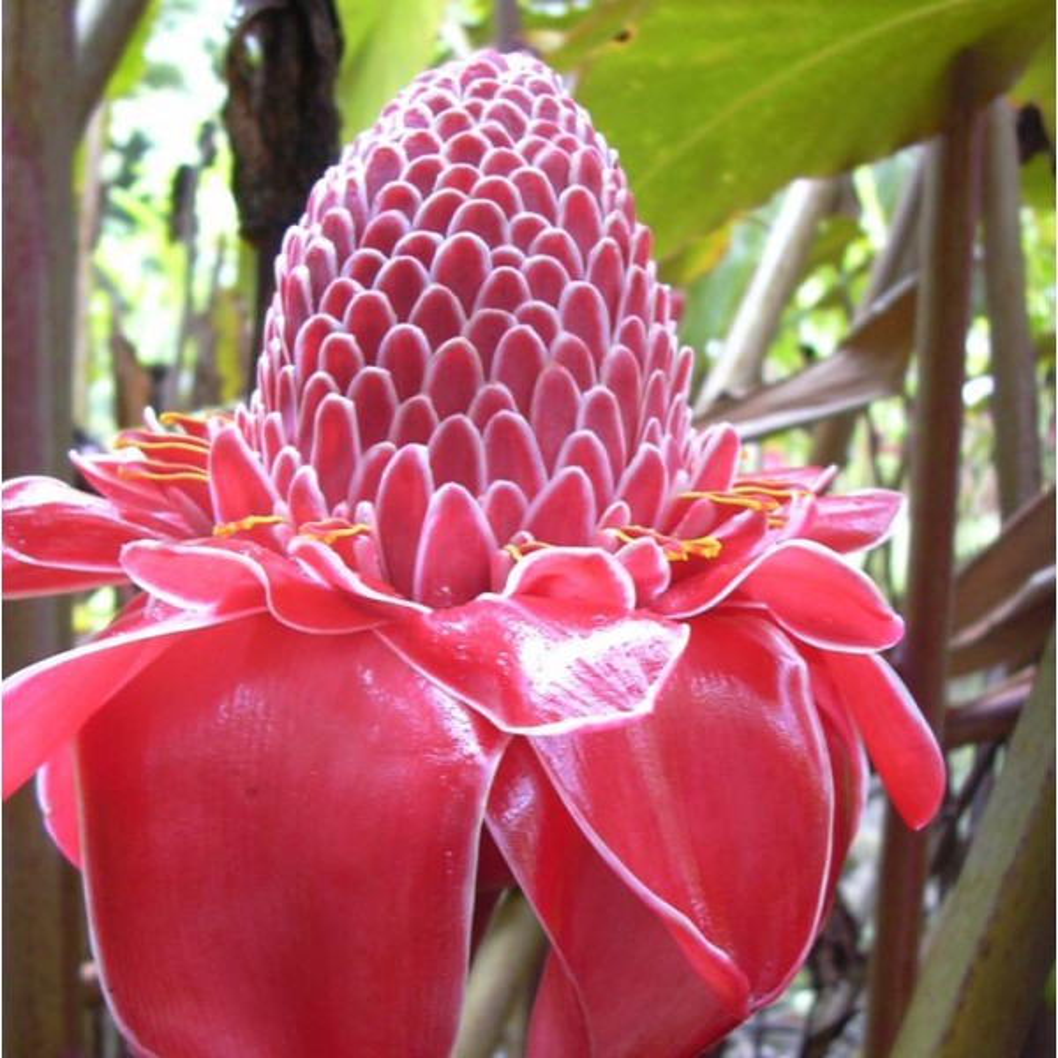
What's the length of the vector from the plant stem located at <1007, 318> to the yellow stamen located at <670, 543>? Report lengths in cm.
Best guess: 32.9 cm.
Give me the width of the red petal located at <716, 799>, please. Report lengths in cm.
The red petal located at <716, 799>: about 3.7 cm.
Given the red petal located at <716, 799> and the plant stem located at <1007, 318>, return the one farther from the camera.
The plant stem is the farther one.
